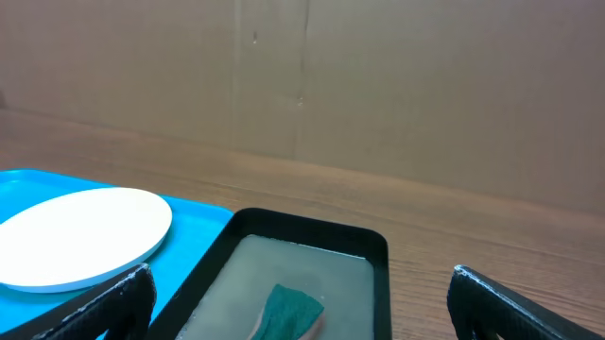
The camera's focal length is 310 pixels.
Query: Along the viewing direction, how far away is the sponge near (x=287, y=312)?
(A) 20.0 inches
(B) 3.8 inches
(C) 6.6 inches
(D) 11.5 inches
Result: D
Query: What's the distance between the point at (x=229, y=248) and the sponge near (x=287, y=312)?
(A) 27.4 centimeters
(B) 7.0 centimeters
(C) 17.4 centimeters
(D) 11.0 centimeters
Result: D
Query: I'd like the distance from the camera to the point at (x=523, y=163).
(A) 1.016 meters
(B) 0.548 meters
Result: B
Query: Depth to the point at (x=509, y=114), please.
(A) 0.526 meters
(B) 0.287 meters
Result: A
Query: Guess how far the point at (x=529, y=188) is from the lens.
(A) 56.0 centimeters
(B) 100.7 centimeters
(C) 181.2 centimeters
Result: A
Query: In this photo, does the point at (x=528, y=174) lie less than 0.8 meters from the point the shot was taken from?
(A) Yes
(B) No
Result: A
